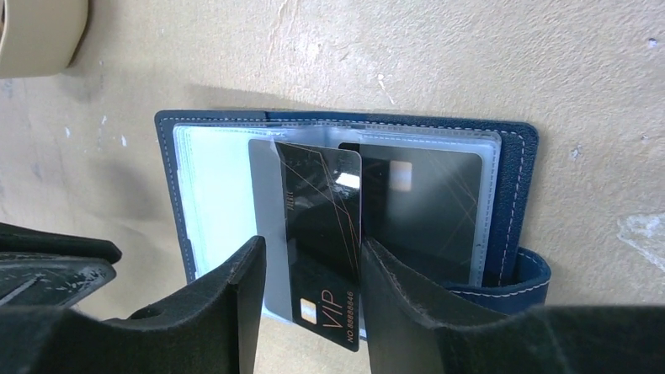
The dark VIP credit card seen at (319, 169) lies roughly thirty-two millimetres from the fingertips.
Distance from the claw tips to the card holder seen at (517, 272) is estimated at seventy-six millimetres.
